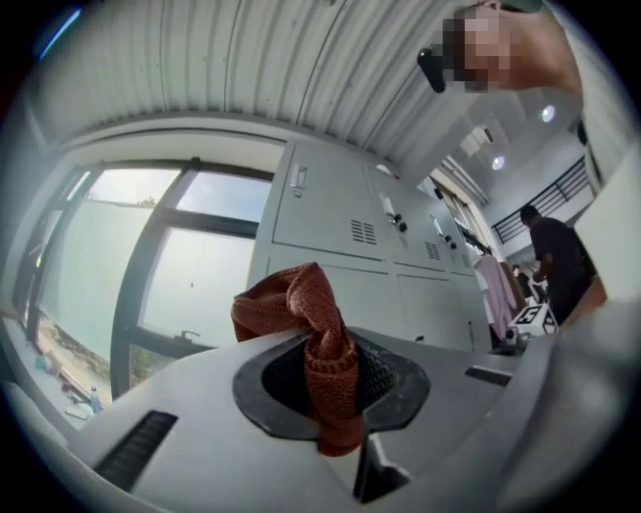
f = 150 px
1. Where along the depth axis is the cloth at pixel x=332, y=383, counting from the camera, in m? Leave out the unit.
0.062
2. Work out which of the lockers at pixel x=342, y=226 and the point at x=386, y=307 is closer to the camera.
point at x=386, y=307
3. How far from the camera would you say the point at x=358, y=210 is, in m? Leave out the unit.
0.394
4. How far apart are the cloth at pixel x=332, y=383 and the lockers at pixel x=342, y=226 in real space, point to point, in m? Leave out the unit.
0.314
